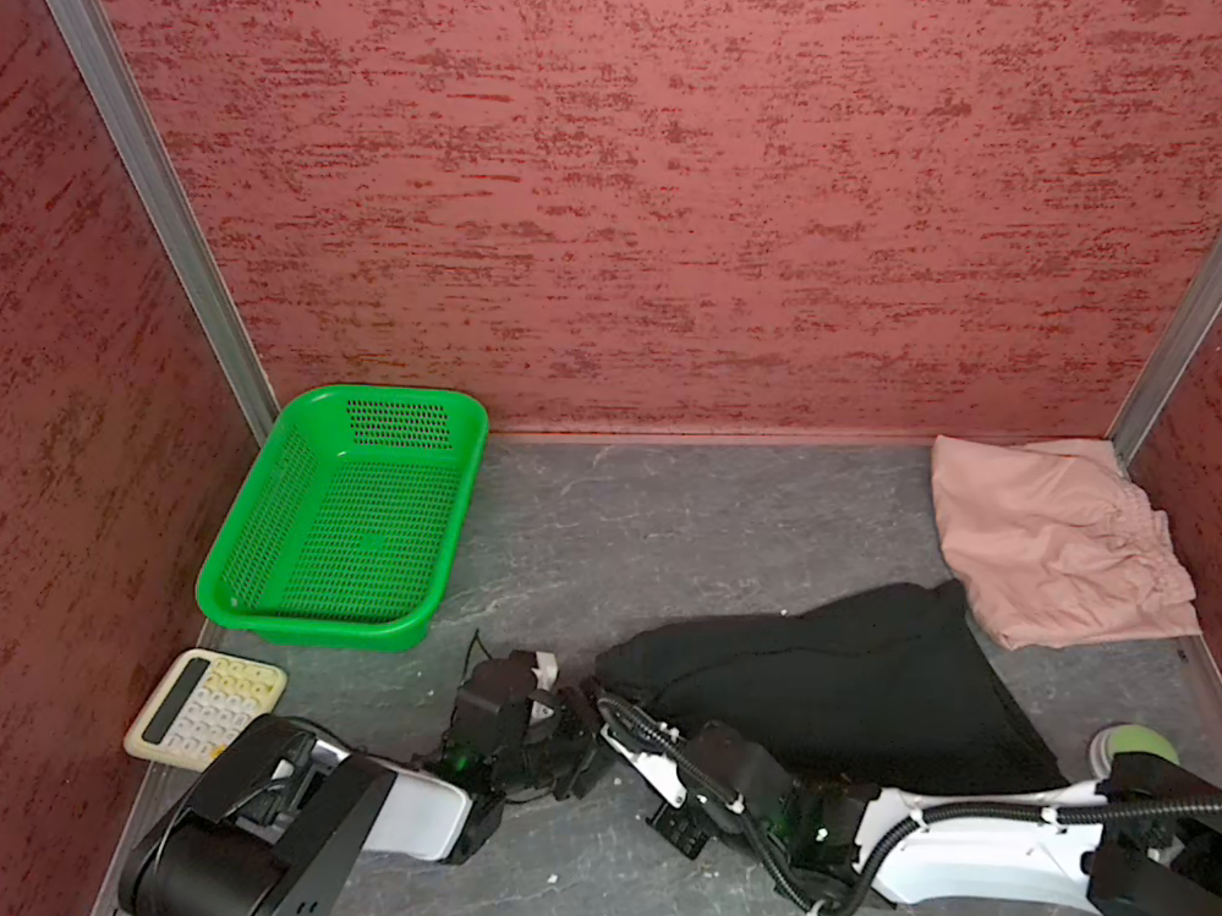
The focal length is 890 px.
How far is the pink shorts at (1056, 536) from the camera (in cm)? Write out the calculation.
Actual size ≈ 28.9 cm
Edge pixels: (940, 546), (1172, 526)
Size in pixels = √((1172 − 940)² + (546 − 526)²) = 233 px
Distance = focal length × actual size / size in pixels = 890 × 28.9 / 233 = 110.4 cm
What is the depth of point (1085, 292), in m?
1.09
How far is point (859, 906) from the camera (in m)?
0.60
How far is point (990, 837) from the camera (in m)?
0.54
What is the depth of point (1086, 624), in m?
1.00
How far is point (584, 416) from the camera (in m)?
1.25
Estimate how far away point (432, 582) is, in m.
0.97
